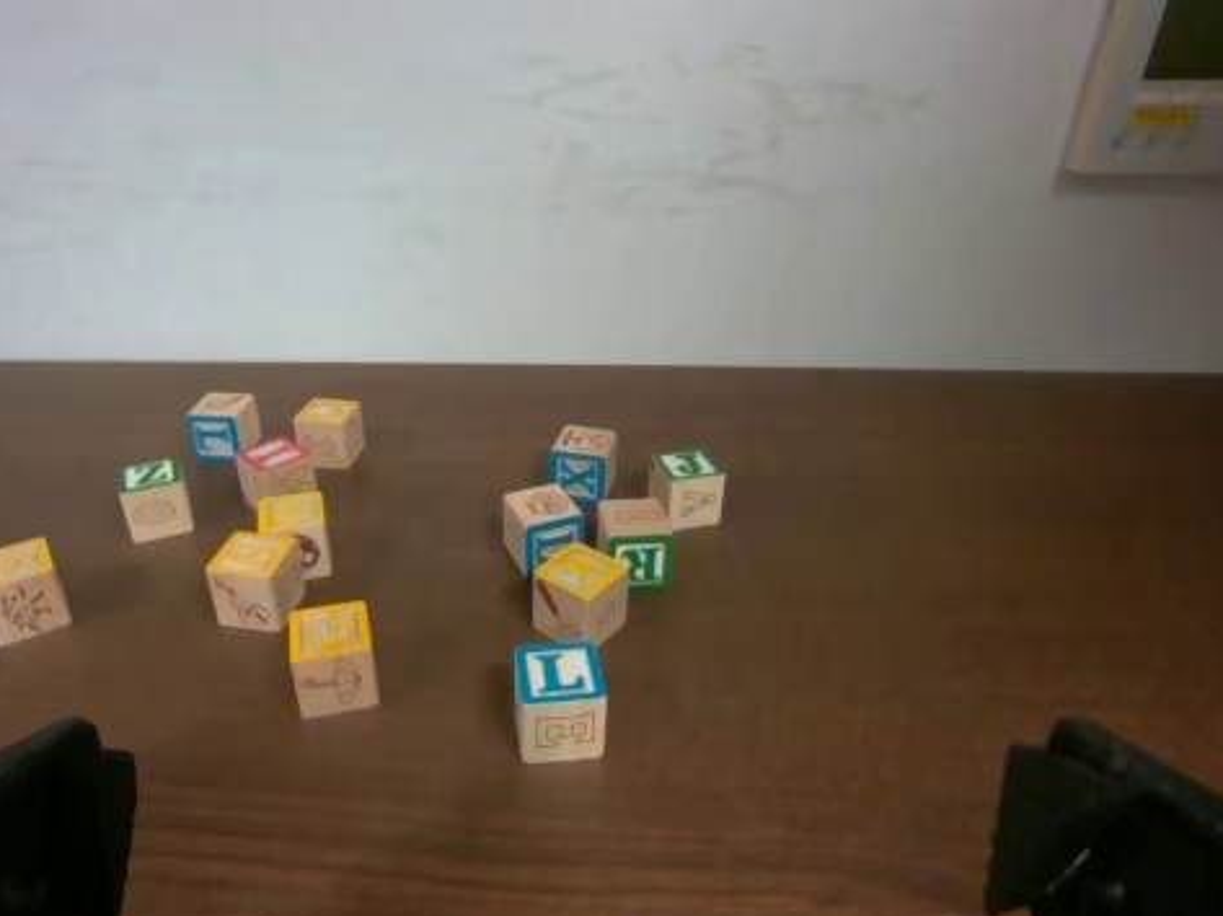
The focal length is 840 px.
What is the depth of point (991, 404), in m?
0.572
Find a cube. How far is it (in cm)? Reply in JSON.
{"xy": [19, 586], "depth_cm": 36.5}
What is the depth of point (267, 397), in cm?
59.5
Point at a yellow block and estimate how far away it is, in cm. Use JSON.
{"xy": [329, 630], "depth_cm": 32.9}
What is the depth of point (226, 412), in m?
0.505
